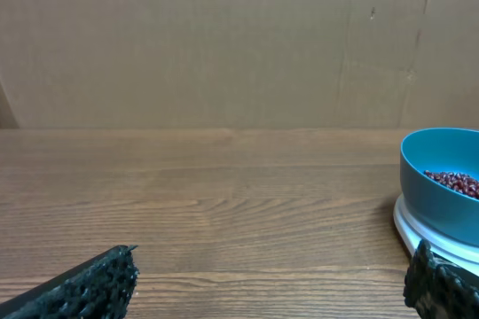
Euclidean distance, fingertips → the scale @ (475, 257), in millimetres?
271 mm.
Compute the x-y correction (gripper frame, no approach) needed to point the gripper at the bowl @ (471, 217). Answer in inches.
6.8 in to the right, 3.3 in down.
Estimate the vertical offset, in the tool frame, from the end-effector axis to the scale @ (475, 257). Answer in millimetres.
133 mm down.
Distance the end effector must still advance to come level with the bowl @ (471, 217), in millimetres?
134 mm.
